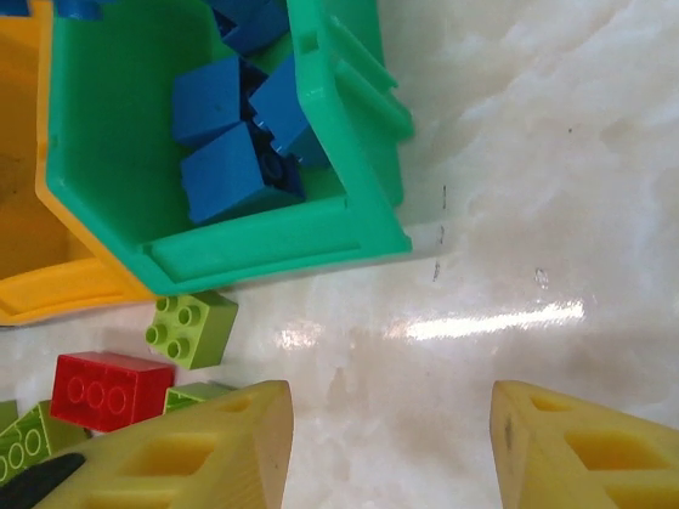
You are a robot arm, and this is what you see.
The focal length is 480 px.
### The gripper must shift which way to line up with the orange bin at (x=52, y=276), left or right? Tell me briefly.
Easy: left.

### Gripper pointing at the blue brick at (x=233, y=176) with under 3 centimetres of offset from its axis?
no

### How far do the arm's fingertips sit from the green brick at (x=190, y=331) in cm? Tell me briefly.
15.5 centimetres in a straight line.

### gripper pushed 30 centimetres where it points... still short of the orange bin at (x=52, y=276)?
no

### how far do I still have to push forward to be even with the blue brick at (x=233, y=176)
Give it in cm. Tell me briefly.
That'd be 11.7 centimetres.

